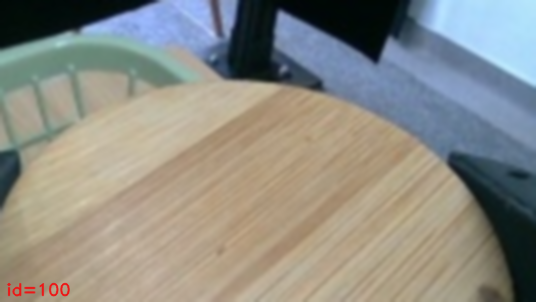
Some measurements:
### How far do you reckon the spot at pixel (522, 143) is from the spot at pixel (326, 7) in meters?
0.65 meters

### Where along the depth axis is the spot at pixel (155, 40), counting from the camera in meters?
1.88 meters

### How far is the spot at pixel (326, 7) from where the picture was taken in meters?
1.52 meters

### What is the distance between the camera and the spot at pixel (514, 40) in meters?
1.83 meters

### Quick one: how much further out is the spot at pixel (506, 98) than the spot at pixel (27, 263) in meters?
1.80 meters

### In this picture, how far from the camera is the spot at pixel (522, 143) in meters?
1.73 meters

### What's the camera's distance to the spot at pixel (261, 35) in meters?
1.66 meters

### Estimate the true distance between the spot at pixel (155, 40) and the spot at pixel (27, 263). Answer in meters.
1.87 meters

